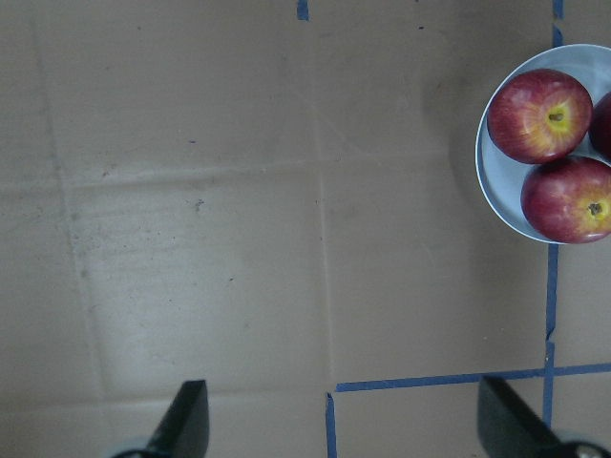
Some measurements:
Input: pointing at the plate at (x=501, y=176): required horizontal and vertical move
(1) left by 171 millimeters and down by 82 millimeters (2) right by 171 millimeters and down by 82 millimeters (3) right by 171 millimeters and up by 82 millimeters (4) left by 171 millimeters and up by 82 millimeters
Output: (3) right by 171 millimeters and up by 82 millimeters
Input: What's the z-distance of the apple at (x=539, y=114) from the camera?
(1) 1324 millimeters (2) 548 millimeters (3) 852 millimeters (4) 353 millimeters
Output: (4) 353 millimeters
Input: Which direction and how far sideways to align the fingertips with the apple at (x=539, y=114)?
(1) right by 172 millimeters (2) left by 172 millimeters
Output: (1) right by 172 millimeters
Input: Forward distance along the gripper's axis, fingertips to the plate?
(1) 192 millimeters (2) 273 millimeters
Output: (2) 273 millimeters
